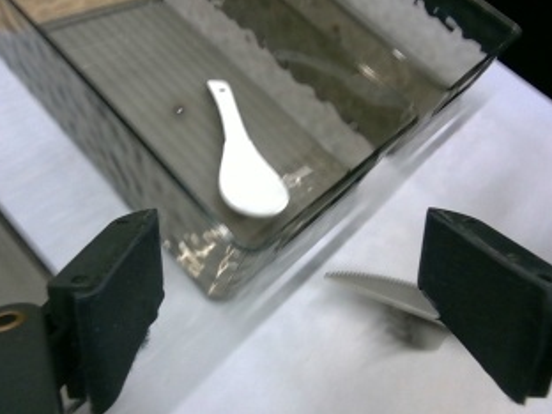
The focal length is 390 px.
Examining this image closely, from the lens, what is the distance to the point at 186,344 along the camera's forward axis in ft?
0.67

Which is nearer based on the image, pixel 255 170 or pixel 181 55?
pixel 255 170

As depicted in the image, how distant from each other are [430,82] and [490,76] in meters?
0.23

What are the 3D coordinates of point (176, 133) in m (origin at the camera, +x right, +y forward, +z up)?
(-0.072, 0.272, 0.052)

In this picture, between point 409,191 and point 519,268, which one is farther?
point 409,191

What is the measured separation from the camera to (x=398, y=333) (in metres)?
0.24

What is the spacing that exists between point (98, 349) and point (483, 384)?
10.04 inches

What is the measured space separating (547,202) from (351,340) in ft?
0.81

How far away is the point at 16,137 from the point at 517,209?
38.9 cm

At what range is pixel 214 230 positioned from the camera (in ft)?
0.53

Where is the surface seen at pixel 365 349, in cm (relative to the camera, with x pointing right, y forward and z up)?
(5.3, 23.3, -8.6)

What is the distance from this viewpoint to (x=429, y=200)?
31.2 centimetres

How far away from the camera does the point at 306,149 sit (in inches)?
11.72

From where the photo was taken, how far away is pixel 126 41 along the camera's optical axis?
0.30 m

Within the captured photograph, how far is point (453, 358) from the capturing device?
0.810ft

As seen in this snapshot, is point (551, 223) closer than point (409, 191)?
No

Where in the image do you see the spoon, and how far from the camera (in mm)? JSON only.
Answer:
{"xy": [245, 161], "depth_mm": 259}

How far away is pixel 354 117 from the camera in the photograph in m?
0.29
